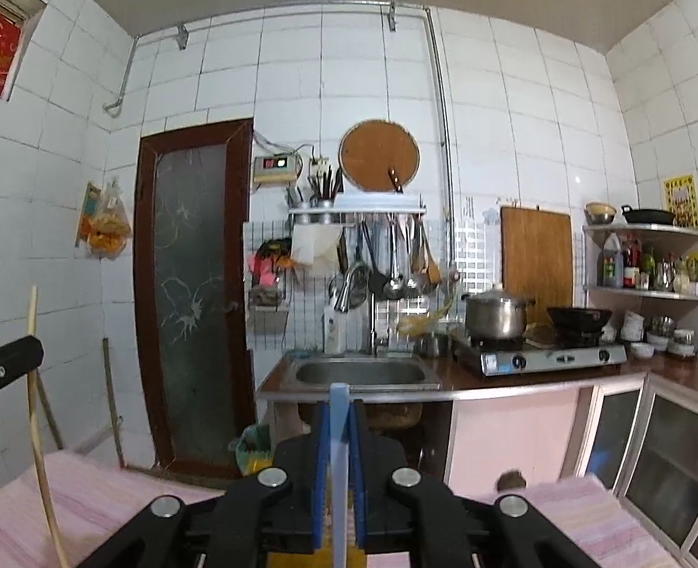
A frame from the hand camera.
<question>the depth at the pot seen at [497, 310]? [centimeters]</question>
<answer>roughly 118.1 cm</answer>
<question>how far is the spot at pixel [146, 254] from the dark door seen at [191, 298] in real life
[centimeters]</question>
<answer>roughly 36.1 cm</answer>
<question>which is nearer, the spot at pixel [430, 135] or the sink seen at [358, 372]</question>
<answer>the sink seen at [358, 372]</answer>
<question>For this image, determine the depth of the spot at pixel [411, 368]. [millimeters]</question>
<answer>roughly 1284 mm</answer>
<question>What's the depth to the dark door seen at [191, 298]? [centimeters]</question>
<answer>roughly 160.7 cm</answer>
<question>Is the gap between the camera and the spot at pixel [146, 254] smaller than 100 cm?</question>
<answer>no</answer>
